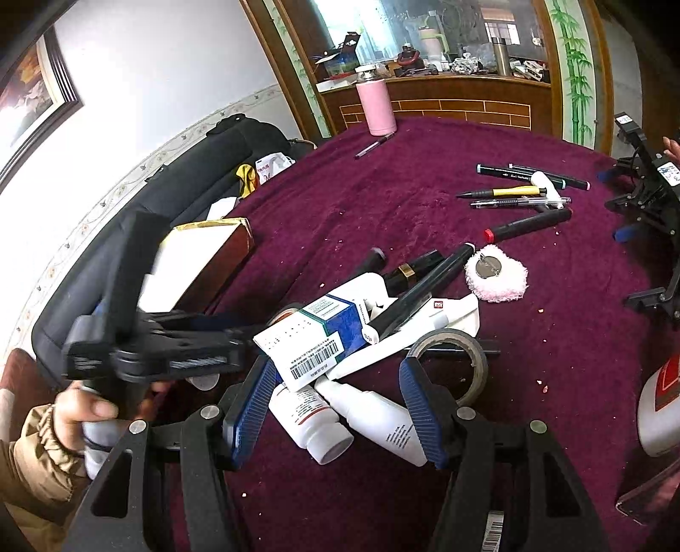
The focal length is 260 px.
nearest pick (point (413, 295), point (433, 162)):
point (413, 295)
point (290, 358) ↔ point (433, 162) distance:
39.5 cm
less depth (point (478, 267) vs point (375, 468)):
point (375, 468)
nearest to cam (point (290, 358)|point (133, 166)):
point (290, 358)
